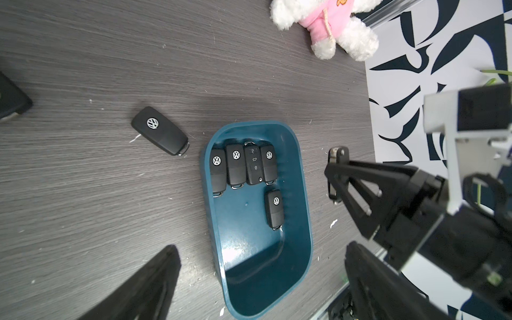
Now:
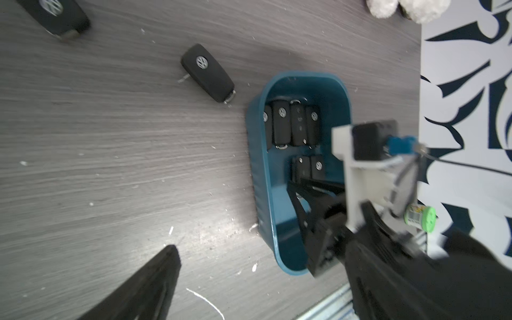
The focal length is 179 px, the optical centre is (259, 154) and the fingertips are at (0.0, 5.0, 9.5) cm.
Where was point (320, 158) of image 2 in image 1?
[277, 193]
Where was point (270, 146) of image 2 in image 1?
[225, 188]
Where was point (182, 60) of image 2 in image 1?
[132, 122]
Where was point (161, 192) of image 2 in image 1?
[114, 254]
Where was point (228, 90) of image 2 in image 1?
[181, 143]
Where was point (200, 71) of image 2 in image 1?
[151, 131]
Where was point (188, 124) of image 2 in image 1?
[142, 181]
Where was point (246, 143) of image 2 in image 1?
[202, 188]
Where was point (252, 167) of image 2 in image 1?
[207, 212]
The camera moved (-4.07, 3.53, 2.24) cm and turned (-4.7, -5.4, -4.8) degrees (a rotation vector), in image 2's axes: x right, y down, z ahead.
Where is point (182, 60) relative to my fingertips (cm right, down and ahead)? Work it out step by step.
Same point in image 1: (132, 122)
Lens distortion: small
With the camera's turn undone = (132, 122) rotated by (4.7, 5.4, 4.8) degrees = (157, 99)
Parallax in y = 99 - 60 = 39 px
Pixels from centre = 99 - 154 = -55 px
Depth = (focal length · move down - pixels from centre · move ahead) / parallax = (179 · 3.53 - (-55) · 2.24) / 39 = (631.87 - (-123.2)) / 39 = 755.07 / 39 = 19.4 cm
Right of the camera ≈ -8.4 cm
Down from the camera ≈ -9.6 cm
Offset = (right, down, depth) - fingertips = (-8.4, -9.6, 19.4) - (0.0, 5.0, 9.5) = (-8.4, -14.6, 9.9) cm
Between the fingers? no
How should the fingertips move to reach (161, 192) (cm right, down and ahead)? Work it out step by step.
Same point in image 1: (114, 254)
Lens distortion: small, but non-square pixels can throw off triangulation
Depth ≈ 20.7 cm
Right of the camera ≈ -11.4 cm
Down from the camera ≈ 4.1 cm
Offset = (right, down, depth) - fingertips = (-11.4, 4.1, 20.7) - (0.0, 5.0, 9.5) = (-11.4, -0.9, 11.2) cm
Between the fingers? no
